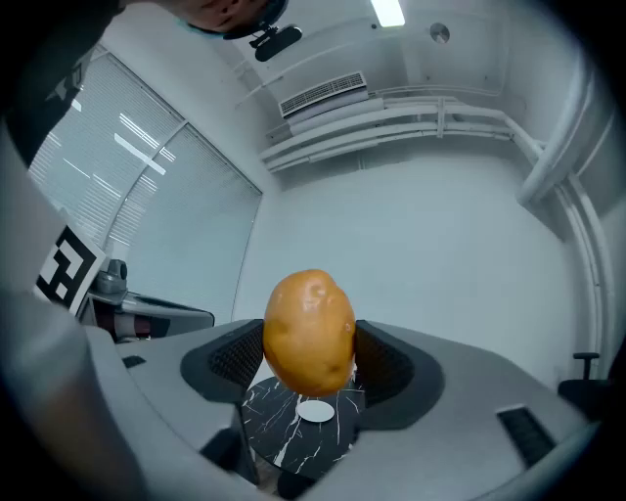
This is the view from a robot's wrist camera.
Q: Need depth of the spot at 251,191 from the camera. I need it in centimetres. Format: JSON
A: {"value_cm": 153.3}
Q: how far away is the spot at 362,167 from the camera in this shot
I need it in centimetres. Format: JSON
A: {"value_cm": 152.3}
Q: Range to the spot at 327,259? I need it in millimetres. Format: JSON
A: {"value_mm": 1302}
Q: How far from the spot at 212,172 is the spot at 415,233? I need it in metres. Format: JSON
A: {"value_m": 1.831}
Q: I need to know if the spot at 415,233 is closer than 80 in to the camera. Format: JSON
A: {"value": true}
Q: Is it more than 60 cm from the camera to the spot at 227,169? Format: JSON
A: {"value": true}
